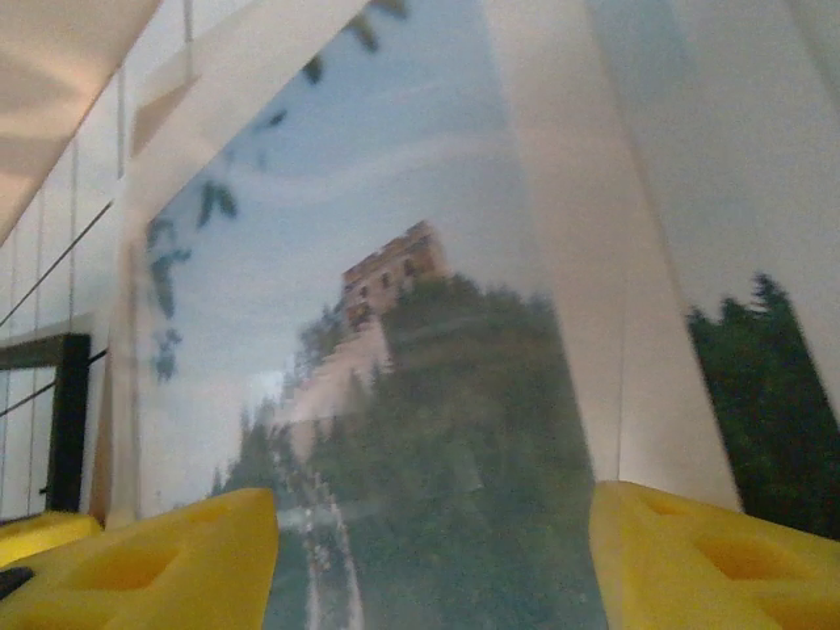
Operator: Tell me whether the dark frame bar near (66, 353) is left or right of the end effector.
a. left
b. right
Robot: a.
Operator: Along the gripper's pointing direction, how far is the fingertip plane from the dark frame bar near (66, 353)?
a. 23 cm
b. 49 cm
Robot: a.
